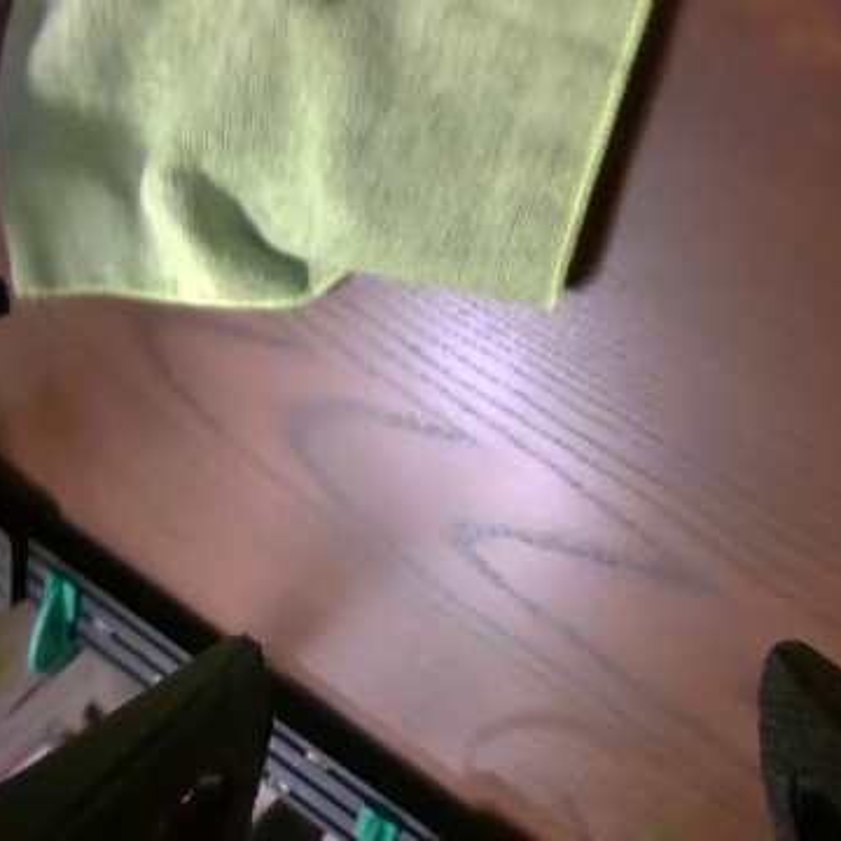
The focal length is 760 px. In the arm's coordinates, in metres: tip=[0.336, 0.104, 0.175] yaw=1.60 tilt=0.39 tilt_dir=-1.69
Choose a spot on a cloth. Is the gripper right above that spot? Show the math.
Cloth: pixel (258, 148)
Where the gripper would land: (717, 334)
Error right in the image ~ -0.175 m
Error up in the image ~ 0.058 m
Image right, in the arm's axes = (cos(yaw), sin(yaw)) = (cos(1.60), sin(1.60)) = (-0.029, 1.000)
Image up, in the arm's axes = (-sin(yaw), cos(yaw)) = (-1.000, -0.029)
Move = error right * image right + error up * image up = -0.175 * (-0.029, 1.000) + 0.058 * (-1.000, -0.029) = (-0.053, -0.177) m
Goal = tip + move = (0.336, 0.104) + (-0.053, -0.177) = (0.283, -0.073) m
Distance to move = sqrt((-0.053)**2 + (-0.177)**2) = 0.185 m
Lined up (within 0.02 m)? 0.185 >= 0.02, so no
